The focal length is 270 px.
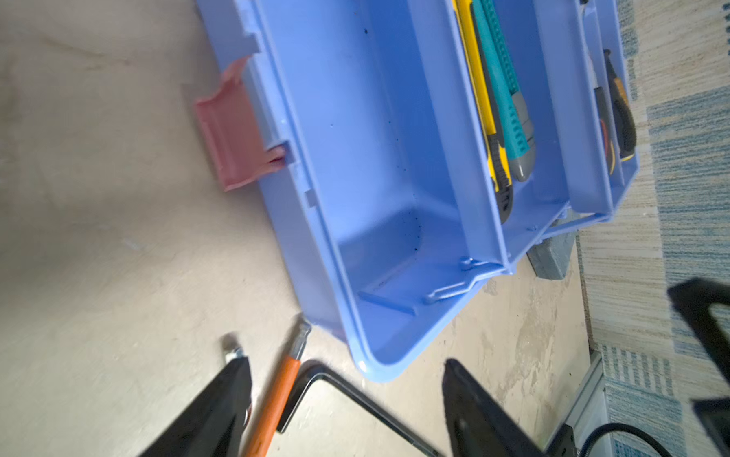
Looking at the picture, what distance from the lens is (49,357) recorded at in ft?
0.370

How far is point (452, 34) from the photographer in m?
0.144

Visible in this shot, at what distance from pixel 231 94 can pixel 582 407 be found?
2.309 feet

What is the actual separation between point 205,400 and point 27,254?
0.380 ft

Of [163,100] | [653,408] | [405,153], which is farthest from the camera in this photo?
[653,408]

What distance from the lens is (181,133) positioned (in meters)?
0.145

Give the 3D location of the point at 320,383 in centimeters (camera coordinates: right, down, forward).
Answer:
(-3.3, 10.4, 19.9)

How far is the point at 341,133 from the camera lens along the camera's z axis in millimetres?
208

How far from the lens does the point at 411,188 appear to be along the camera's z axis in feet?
0.847

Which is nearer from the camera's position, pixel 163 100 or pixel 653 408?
pixel 163 100

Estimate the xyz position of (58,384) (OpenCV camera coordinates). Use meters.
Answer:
(-0.139, 0.066, 0.115)

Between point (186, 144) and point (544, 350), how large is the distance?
52.0 cm

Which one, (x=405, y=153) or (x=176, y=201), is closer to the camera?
(x=176, y=201)

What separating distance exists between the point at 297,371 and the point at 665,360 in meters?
0.698

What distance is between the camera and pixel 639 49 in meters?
0.485

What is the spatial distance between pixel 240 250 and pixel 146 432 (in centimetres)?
9.7

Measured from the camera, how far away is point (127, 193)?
130 mm

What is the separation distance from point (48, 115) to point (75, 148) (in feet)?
0.052

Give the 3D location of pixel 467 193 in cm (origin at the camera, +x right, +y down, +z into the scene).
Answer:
(6.1, -2.0, 17.0)

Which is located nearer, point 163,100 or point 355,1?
point 163,100

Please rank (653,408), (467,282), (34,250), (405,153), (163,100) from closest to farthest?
(34,250)
(163,100)
(467,282)
(405,153)
(653,408)

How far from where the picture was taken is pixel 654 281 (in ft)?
1.738

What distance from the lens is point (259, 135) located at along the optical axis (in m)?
0.127
